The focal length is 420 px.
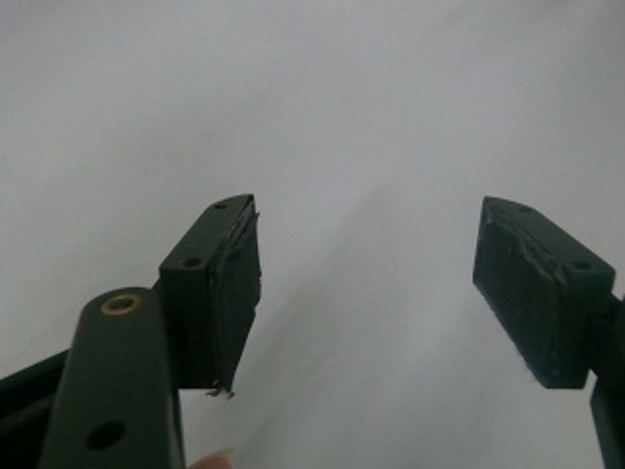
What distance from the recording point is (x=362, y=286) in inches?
5.90

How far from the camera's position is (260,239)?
6.09 inches

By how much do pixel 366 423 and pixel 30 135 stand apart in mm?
161

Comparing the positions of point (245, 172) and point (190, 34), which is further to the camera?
point (190, 34)

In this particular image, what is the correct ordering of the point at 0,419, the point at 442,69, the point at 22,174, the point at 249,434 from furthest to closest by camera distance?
the point at 442,69 > the point at 22,174 > the point at 249,434 > the point at 0,419

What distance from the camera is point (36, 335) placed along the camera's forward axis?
14.0cm

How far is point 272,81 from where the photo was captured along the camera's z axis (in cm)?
18.0

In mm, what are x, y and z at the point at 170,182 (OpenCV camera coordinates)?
(-52, -19, 161)

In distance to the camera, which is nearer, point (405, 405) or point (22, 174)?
point (405, 405)

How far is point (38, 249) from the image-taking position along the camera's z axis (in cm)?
15.0

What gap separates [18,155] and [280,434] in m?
0.138

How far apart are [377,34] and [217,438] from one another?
0.176 m

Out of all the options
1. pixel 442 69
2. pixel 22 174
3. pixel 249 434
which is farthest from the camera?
pixel 442 69

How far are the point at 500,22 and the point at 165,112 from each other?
16.1cm

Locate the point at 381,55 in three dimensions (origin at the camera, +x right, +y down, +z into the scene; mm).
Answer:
(31, -80, 187)

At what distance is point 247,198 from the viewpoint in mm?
102

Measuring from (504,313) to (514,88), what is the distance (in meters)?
0.132

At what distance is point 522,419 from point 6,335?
0.169 metres

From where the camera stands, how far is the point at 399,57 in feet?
0.615

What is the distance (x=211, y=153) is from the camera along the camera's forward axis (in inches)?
6.54

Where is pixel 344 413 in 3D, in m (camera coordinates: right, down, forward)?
(0.011, 0.057, 0.135)

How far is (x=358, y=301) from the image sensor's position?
14.8 centimetres

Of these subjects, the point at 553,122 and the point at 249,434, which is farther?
the point at 553,122
